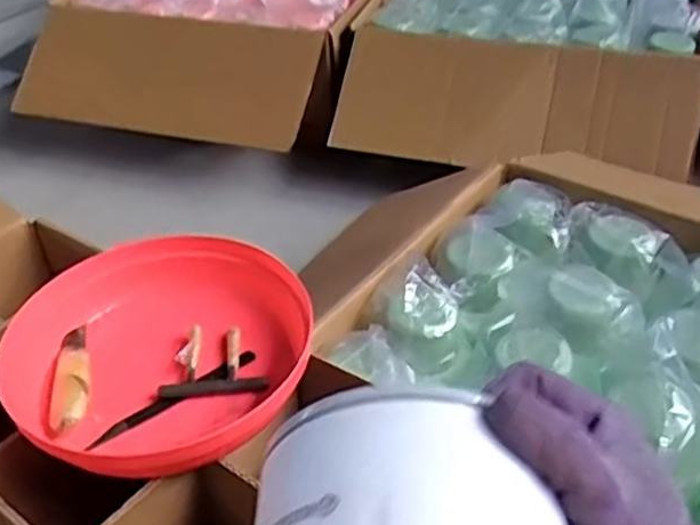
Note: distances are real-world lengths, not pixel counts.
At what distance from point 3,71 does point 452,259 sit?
1564 millimetres

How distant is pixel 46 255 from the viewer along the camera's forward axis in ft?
2.61

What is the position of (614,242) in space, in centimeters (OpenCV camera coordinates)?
(34.2, -2.6, 100.9)

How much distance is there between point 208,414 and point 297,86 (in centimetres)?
115.7

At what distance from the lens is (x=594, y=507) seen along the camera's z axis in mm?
293

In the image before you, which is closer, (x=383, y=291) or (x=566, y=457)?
(x=566, y=457)

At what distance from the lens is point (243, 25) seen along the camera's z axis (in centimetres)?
161.9

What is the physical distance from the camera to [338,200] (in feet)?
5.62

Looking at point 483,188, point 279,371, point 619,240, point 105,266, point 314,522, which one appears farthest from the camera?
point 483,188

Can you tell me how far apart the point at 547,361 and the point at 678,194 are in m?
0.65

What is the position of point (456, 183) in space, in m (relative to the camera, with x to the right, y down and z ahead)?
(0.172, -0.128, 1.259)

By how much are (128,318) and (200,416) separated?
12.9 centimetres

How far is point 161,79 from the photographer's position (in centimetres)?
178.5

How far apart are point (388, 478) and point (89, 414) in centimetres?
35.8

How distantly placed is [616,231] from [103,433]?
725mm

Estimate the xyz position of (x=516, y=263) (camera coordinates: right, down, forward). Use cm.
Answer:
(21.8, 0.1, 102.0)

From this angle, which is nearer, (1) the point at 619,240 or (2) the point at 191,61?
(1) the point at 619,240

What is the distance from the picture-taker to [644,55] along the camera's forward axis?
2145 millimetres

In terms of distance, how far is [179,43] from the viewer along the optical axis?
67.43 inches

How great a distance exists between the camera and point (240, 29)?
1618mm

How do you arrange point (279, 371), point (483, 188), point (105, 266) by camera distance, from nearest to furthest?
point (279, 371)
point (105, 266)
point (483, 188)

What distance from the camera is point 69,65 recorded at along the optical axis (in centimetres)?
181.6

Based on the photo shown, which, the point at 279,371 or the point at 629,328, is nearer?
the point at 279,371
